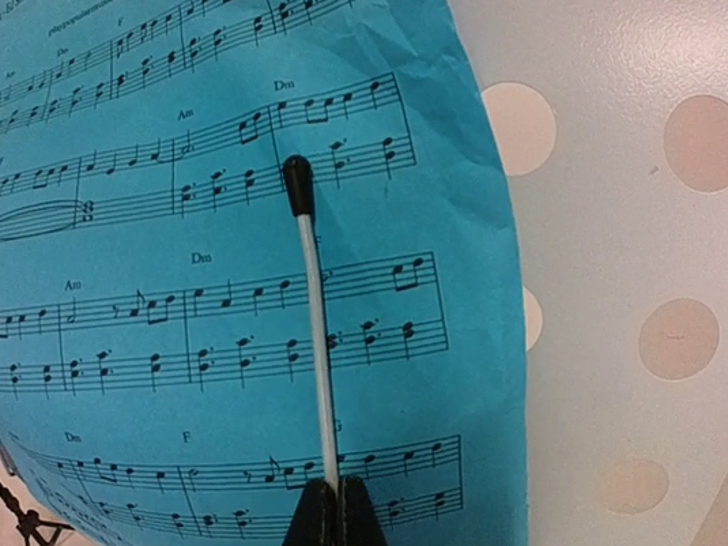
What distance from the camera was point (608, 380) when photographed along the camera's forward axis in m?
0.110

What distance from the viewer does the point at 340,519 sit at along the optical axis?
0.254 feet

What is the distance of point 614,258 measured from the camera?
4.04 inches

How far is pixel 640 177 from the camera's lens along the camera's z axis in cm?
9.5

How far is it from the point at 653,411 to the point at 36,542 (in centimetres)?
86.2

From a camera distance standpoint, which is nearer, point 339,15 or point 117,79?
point 339,15

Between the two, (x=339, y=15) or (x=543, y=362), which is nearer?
(x=339, y=15)

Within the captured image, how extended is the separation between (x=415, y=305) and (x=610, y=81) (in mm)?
69

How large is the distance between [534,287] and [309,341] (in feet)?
0.185

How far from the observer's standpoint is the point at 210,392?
101 mm

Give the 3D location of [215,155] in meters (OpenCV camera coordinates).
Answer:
(-0.035, -0.028, 0.105)

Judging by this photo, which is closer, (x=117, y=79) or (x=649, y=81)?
(x=649, y=81)

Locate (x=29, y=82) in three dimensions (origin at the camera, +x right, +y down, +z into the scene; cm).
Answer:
(-11.4, -6.5, 12.2)

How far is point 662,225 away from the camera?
96 mm

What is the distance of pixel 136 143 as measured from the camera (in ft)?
0.361

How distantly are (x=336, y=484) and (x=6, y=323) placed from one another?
4.03 inches

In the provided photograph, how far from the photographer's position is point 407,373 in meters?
0.098

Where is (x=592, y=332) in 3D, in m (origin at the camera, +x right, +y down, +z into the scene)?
(0.058, 0.015, 0.109)

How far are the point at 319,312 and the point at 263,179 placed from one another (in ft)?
0.107

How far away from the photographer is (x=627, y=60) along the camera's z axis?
0.292 ft

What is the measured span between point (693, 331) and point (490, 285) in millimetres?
59
